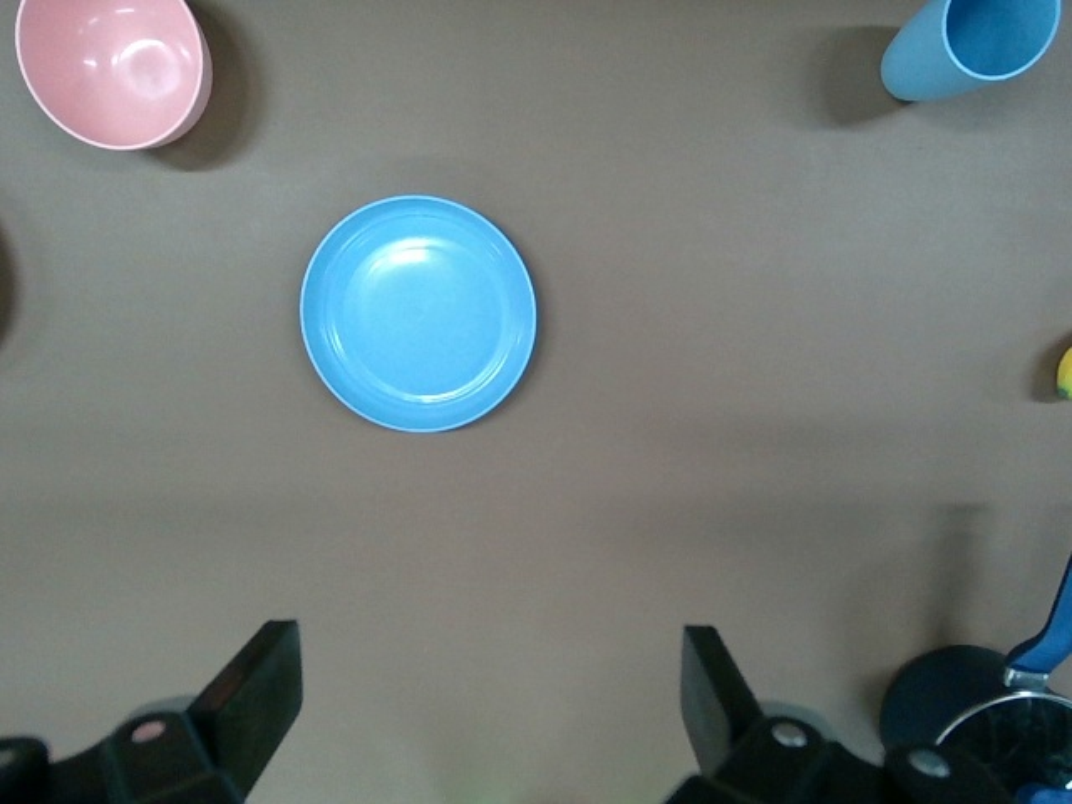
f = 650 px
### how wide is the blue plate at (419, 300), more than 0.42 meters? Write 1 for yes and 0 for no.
0

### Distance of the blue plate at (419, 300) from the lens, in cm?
~56 centimeters

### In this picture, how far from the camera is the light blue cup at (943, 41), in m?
~0.45 meters

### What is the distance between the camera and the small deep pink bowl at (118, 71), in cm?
~52 centimeters

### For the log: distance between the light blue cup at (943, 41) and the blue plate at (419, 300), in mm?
~436 millimeters

